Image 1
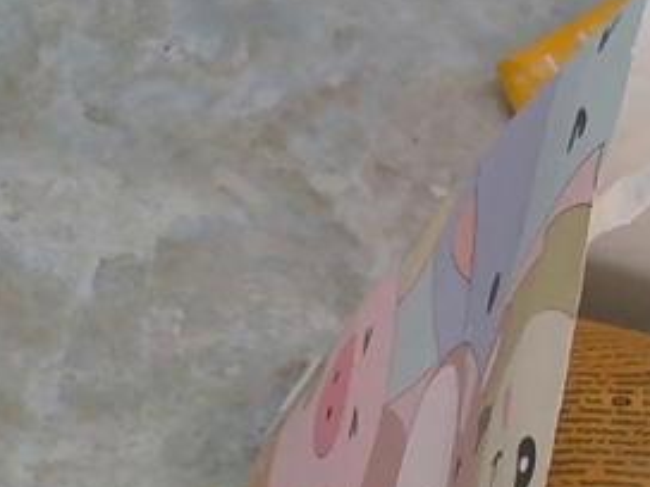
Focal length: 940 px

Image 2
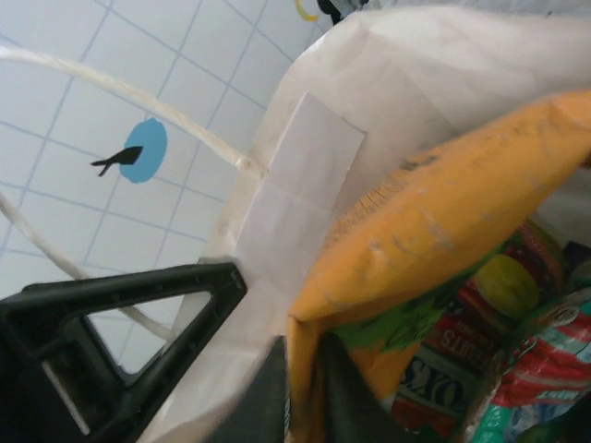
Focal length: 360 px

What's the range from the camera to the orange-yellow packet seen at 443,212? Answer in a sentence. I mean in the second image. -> It's roughly 86 mm from the lens.
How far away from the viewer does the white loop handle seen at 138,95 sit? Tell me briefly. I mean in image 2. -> 434 mm from the camera.
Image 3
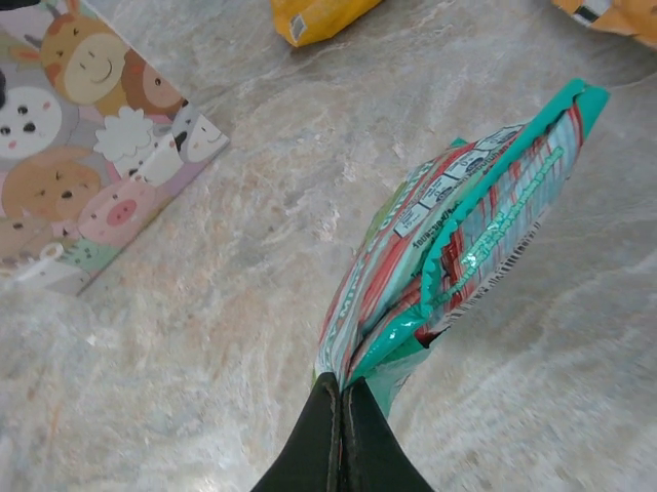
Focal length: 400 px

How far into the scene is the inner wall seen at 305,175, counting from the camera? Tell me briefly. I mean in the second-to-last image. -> Around 164 mm.
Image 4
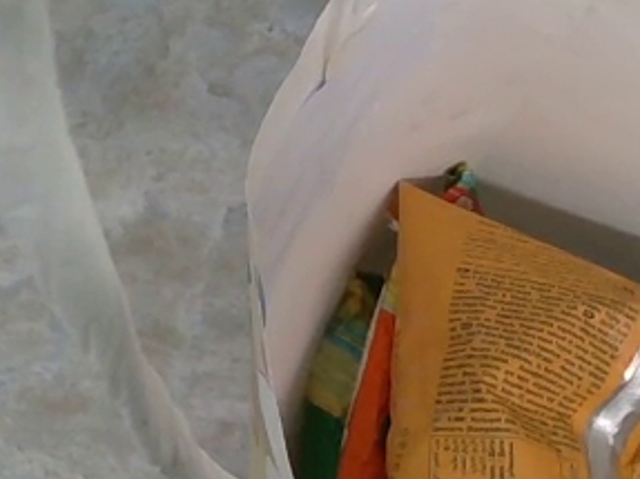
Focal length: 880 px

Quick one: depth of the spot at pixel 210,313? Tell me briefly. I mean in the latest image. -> 379 mm.
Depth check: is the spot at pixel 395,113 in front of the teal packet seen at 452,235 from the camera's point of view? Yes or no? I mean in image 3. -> No
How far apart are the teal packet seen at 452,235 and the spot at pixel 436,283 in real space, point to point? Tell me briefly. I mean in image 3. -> Best guess: 10 mm.
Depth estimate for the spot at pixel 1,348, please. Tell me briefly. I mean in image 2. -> 105 mm or so.
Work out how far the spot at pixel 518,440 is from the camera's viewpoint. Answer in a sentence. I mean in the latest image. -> The spot at pixel 518,440 sits about 191 mm away.
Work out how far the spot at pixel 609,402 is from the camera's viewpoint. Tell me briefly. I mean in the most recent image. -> Roughly 213 mm from the viewpoint.
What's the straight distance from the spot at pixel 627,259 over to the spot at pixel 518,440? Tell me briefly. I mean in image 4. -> approx 108 mm
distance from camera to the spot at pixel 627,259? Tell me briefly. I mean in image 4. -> Somewhere near 275 mm.
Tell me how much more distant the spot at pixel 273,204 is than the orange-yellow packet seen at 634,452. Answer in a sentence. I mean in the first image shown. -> That's about 245 mm.
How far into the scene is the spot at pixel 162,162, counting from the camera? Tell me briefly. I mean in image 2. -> Estimated at 473 mm.
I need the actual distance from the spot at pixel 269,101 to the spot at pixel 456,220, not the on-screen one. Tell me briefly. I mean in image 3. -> Around 340 mm, point to point.
